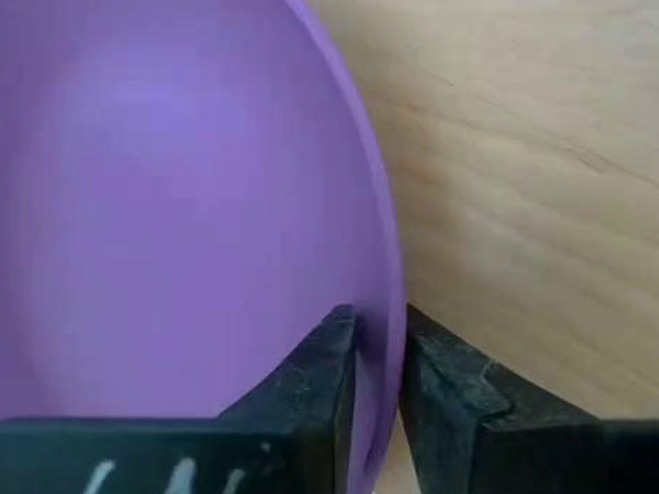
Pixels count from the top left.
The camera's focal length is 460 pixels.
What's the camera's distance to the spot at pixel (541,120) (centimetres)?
Around 9.2 centimetres.
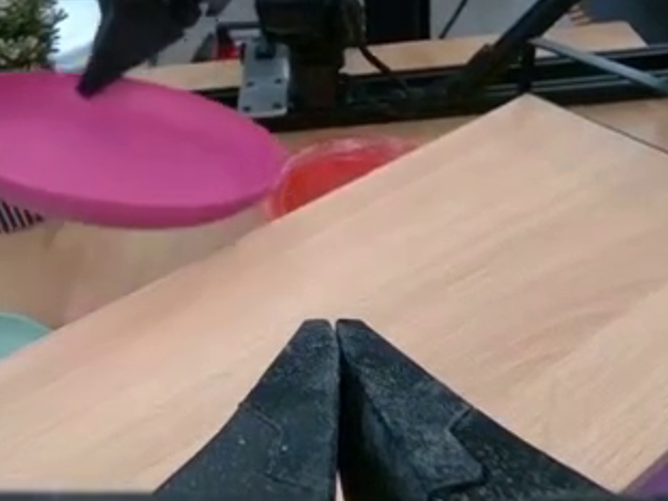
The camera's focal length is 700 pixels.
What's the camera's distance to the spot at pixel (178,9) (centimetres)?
Around 43.7 centimetres.
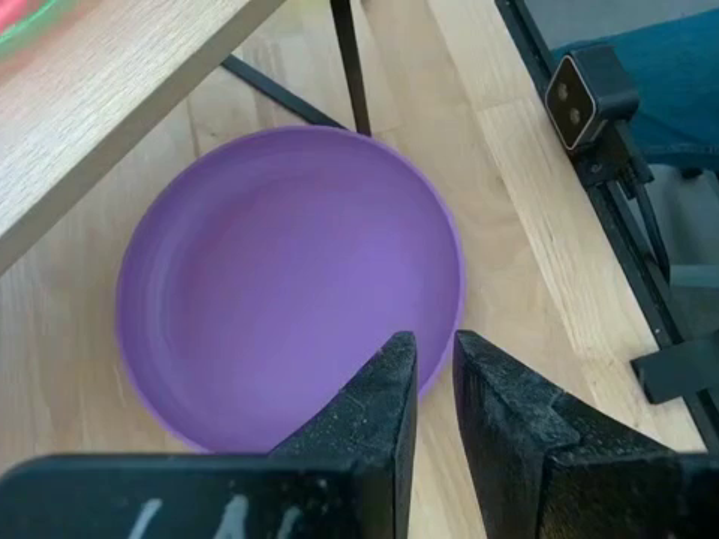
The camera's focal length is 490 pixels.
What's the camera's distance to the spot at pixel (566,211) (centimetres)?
Around 28.4 centimetres.
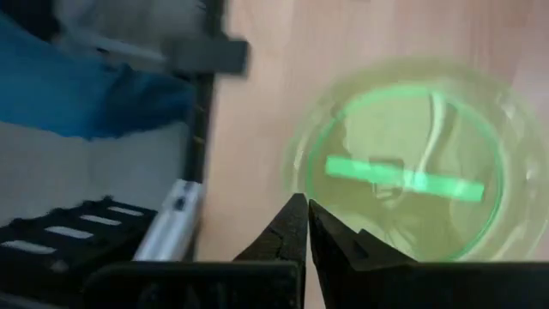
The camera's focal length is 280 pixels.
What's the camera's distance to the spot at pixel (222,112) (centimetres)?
Around 19.7 centimetres.
